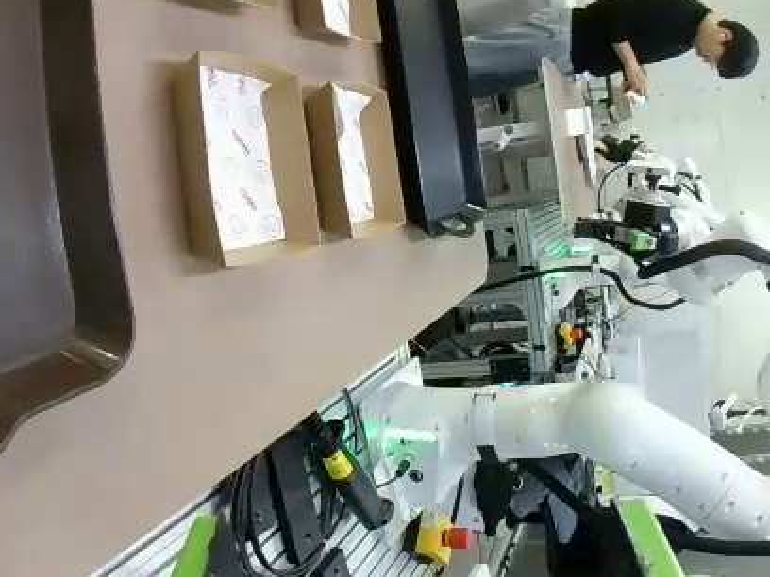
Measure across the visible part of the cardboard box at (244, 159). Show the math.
Real span ≈ 15.3 cm
Opposite edges: (231, 55), (258, 261)
Apparent span = √((258 − 231)² + (261 − 55)²) = 208 px
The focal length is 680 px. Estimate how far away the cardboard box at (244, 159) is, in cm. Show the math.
Depth = focal length × real span ÷ apparent span = 680 × 15.3 ÷ 208 = 50.0 cm
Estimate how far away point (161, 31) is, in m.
0.41
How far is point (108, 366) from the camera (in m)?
0.32
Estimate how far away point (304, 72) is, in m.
0.59
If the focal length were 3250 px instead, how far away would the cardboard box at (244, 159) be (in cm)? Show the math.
Depth = focal length × real span ÷ apparent span = 3250 × 15.3 ÷ 208 = 239.1 cm
